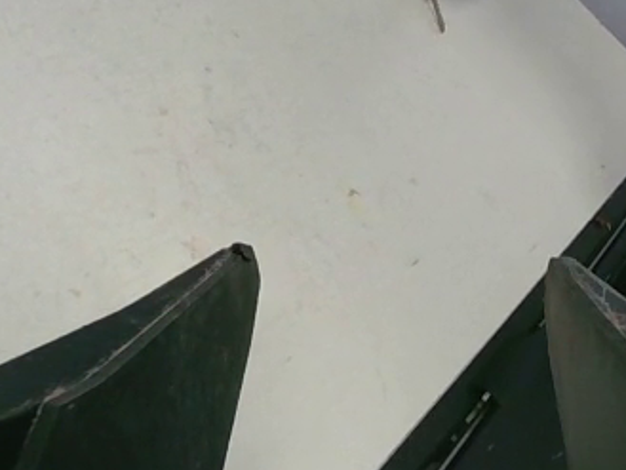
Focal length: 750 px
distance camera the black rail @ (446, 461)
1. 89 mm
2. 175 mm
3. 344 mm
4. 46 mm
3

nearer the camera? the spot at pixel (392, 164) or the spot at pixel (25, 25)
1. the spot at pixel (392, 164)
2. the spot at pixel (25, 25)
2

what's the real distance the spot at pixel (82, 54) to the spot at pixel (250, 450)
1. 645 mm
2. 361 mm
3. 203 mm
3

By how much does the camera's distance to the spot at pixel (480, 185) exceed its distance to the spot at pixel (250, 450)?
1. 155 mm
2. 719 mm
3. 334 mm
1

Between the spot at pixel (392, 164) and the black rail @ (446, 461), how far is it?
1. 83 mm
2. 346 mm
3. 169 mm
3

